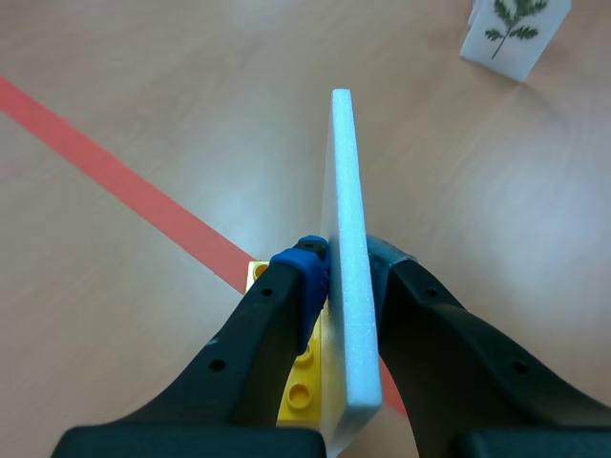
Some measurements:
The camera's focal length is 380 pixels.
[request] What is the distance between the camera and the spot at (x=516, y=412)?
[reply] approx. 59 millimetres
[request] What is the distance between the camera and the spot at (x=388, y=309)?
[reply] approx. 103 millimetres
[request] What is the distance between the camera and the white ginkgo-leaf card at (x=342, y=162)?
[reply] approx. 114 millimetres
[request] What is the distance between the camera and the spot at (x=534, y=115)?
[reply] approx. 282 millimetres
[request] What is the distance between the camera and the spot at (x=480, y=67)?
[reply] approx. 309 millimetres
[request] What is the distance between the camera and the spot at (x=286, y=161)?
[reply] approx. 248 millimetres
